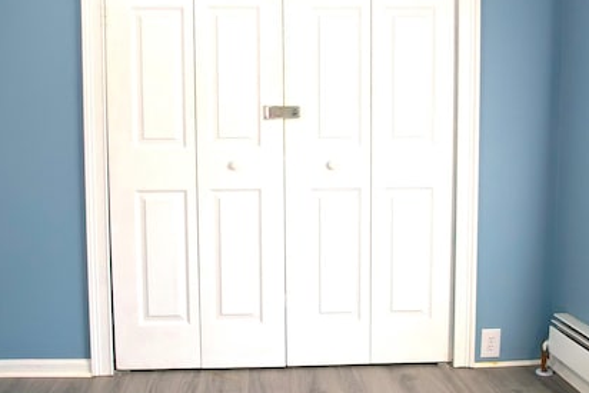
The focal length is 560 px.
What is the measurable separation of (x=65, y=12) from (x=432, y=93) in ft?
5.56

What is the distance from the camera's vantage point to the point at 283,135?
257cm

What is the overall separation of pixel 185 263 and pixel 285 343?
0.60 m

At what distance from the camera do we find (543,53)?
101 inches

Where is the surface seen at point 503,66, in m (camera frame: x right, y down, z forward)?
(0.96, -0.60, 2.56)

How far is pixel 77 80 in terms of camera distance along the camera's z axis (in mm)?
2482

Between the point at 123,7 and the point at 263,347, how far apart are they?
5.52 feet

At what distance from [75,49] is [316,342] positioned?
1.73 metres

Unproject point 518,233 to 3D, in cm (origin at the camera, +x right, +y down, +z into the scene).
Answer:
(104, 17, 265)

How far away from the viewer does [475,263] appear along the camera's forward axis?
2643 millimetres

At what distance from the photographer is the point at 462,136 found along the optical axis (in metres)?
2.57

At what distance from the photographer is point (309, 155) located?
2584mm

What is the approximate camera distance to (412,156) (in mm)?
2604

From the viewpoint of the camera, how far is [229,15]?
8.18ft

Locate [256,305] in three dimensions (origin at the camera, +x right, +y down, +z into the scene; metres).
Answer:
(-0.18, 0.50, 2.64)

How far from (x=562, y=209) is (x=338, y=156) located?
106 cm

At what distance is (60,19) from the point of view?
2.45 m

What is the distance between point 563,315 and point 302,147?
1.39 meters
